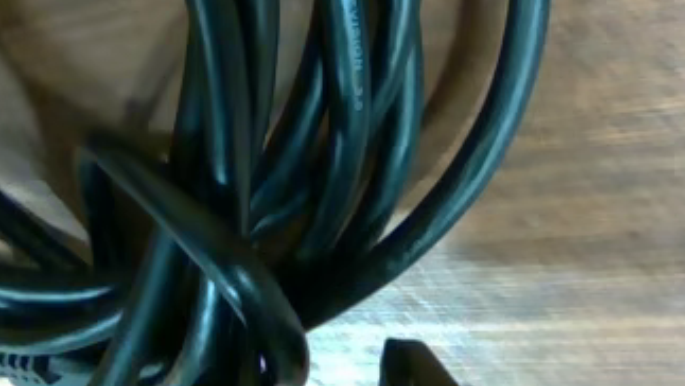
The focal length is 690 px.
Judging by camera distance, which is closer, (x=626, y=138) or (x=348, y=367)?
(x=626, y=138)

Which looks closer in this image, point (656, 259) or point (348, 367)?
point (656, 259)

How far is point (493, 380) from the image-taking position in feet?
0.40

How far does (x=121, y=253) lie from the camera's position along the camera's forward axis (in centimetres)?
12.7

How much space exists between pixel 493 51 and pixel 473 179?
20mm

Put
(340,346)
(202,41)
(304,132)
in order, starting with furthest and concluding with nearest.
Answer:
1. (340,346)
2. (304,132)
3. (202,41)

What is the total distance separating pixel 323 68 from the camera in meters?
0.10

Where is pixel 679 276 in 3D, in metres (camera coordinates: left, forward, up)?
(-0.051, 0.106, -0.012)

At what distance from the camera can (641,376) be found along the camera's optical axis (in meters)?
0.11

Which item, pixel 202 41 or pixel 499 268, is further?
pixel 499 268

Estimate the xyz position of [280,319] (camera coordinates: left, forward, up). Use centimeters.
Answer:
(0.8, 9.0, -1.6)

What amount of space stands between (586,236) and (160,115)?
76 mm

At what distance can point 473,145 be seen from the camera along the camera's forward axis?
0.10m

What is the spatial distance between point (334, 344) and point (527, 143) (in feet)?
0.17

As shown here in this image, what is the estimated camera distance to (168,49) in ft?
0.39

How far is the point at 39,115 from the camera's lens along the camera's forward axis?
0.13m

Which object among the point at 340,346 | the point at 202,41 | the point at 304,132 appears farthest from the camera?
the point at 340,346

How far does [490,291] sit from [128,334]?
0.06m

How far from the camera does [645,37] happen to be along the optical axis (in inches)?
3.79

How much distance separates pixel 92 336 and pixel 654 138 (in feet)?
0.31

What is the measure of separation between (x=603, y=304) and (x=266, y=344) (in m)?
0.06

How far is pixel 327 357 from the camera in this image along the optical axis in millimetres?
130

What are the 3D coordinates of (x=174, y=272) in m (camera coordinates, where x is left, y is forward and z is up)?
(0.024, 0.099, -0.011)
